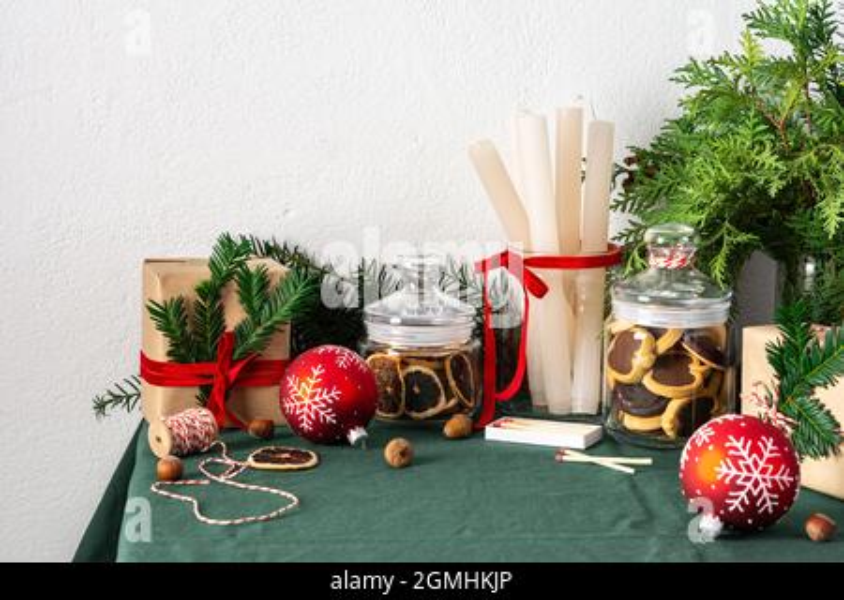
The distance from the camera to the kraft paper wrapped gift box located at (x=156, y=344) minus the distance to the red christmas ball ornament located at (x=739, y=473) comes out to 0.23m.
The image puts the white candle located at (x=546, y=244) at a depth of 1.54m.
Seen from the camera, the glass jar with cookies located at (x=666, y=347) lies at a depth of 1.42m.
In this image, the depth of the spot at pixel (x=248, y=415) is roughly 1.52m.
